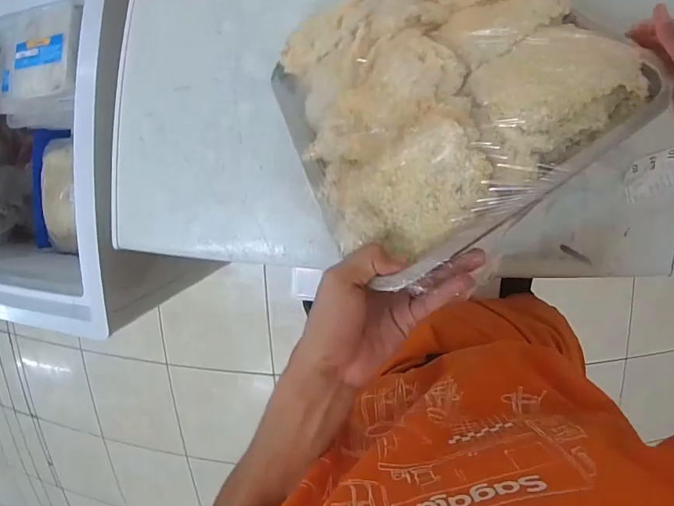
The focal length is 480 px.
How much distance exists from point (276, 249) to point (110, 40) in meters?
0.44

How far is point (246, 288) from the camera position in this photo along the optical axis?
148.5 centimetres

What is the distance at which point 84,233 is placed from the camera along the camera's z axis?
2.399 ft

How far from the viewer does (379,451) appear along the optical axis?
0.31 m

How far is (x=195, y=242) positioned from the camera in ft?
2.11

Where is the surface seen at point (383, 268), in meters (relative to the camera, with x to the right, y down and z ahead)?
(0.031, 0.010, 0.320)

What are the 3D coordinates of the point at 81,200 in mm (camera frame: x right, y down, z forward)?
(-429, -67, 718)

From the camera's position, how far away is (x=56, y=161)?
102.2cm

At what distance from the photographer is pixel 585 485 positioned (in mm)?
232

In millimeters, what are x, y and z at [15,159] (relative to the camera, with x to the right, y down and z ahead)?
(-944, -215, 1141)

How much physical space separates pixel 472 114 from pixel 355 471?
27.2 cm

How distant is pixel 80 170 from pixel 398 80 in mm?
586

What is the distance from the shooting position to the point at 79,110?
0.70 metres

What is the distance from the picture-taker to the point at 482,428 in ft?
1.11

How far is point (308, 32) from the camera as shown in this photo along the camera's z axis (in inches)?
19.44

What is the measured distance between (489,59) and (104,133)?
0.61 m
